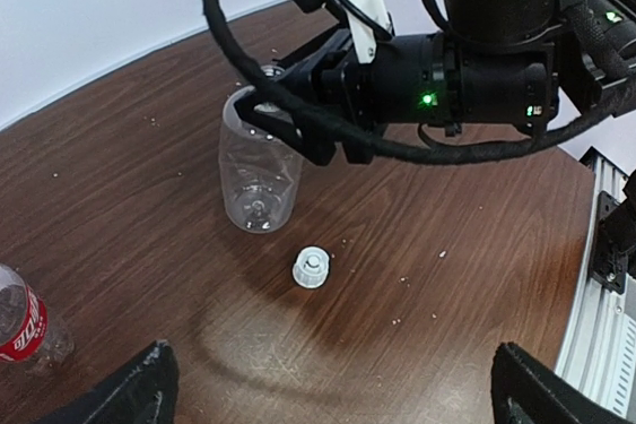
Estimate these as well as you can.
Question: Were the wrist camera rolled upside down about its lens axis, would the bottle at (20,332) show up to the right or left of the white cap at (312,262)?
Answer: right

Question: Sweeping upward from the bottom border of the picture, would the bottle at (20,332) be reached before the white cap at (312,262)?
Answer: yes

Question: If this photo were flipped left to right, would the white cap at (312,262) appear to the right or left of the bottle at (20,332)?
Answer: left

